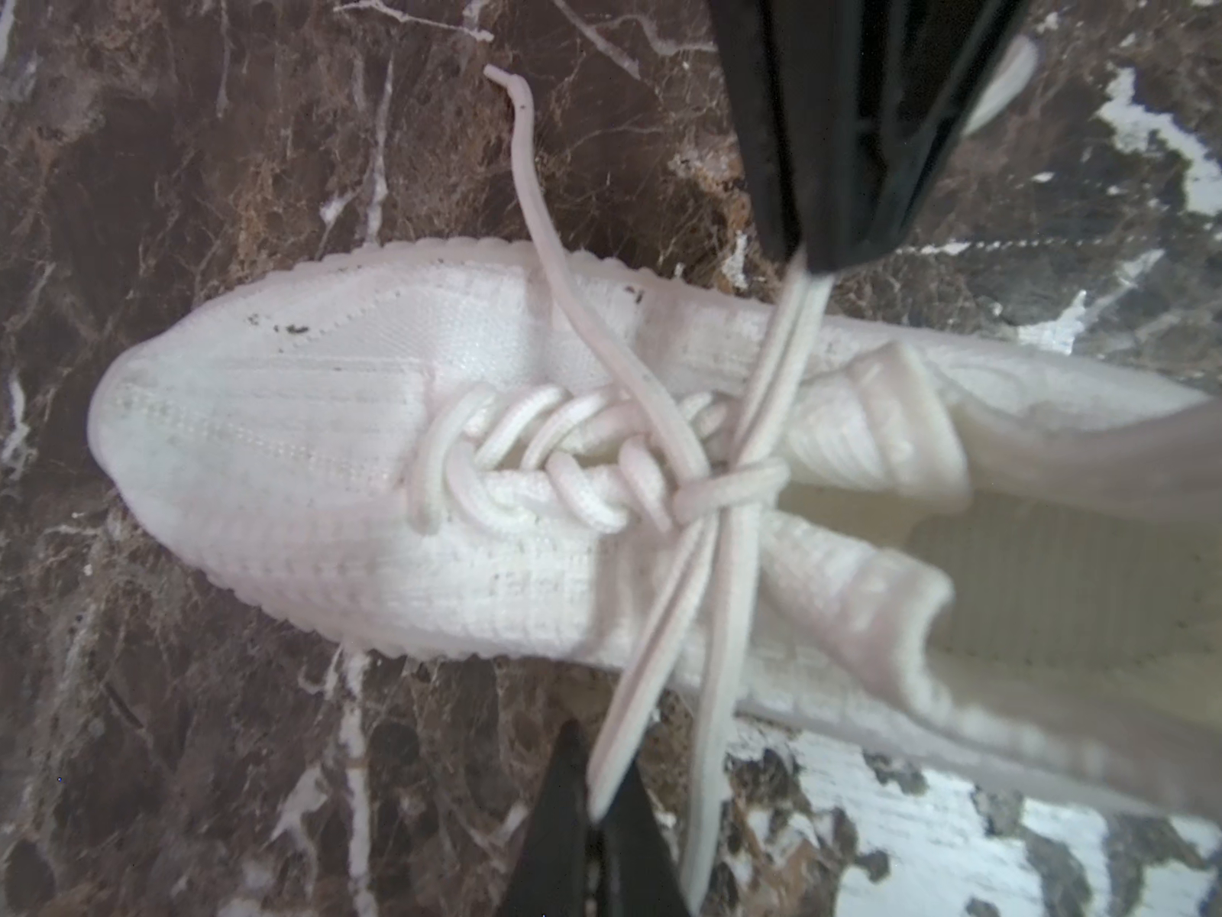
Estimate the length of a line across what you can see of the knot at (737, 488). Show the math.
Actual size ≈ 1.6 cm
Edges: (672, 507), (789, 475)
Size in pixels = √((789 - 672)² + (507 - 475)²) = 121 px
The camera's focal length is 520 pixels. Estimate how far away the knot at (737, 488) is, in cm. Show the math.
Distance = focal length · actual size / size in pixels = 520 · 1.6 / 121 = 6.9 cm
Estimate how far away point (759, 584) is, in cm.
7.2
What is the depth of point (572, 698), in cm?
12.6
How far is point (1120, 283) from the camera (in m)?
0.121
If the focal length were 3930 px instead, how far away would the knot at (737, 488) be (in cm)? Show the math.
Distance = focal length · actual size / size in pixels = 3930 · 1.6 / 121 = 52.0 cm
